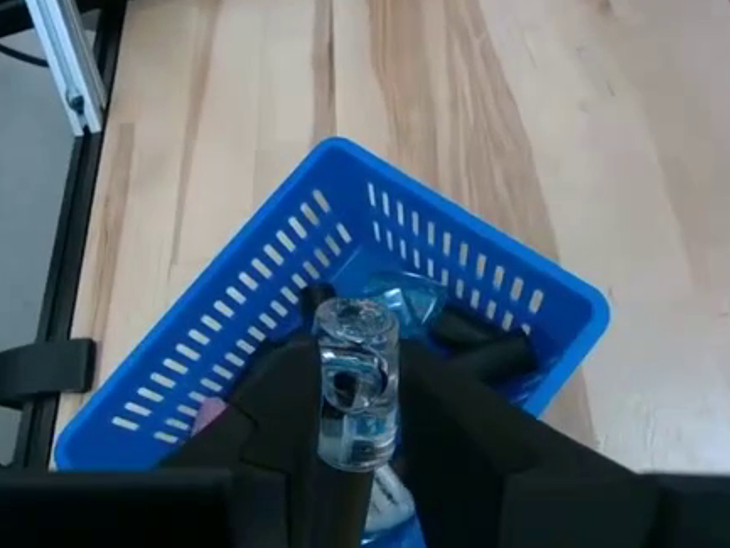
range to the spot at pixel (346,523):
4.3 inches
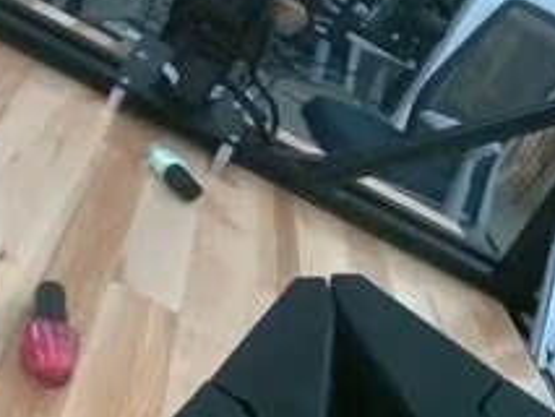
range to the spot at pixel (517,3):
113.7 inches
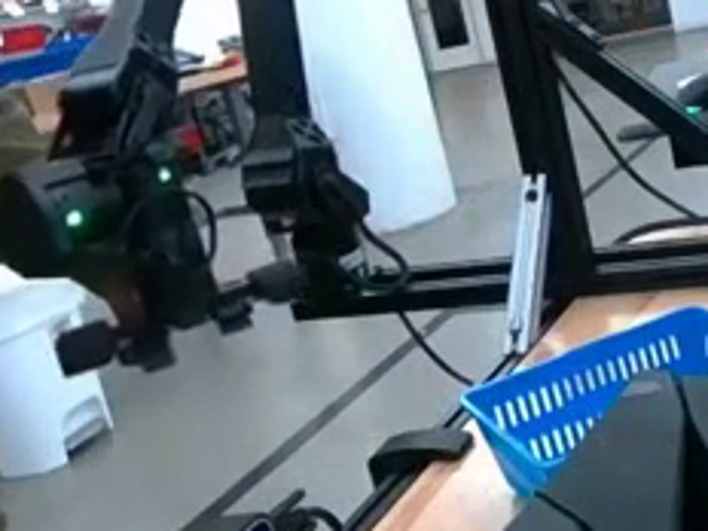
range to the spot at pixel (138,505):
106.5 inches
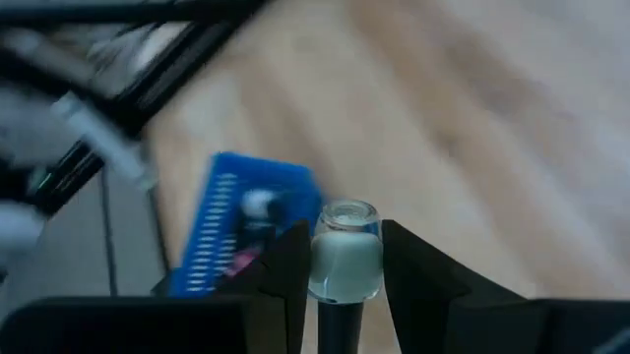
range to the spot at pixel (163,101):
19.1 inches
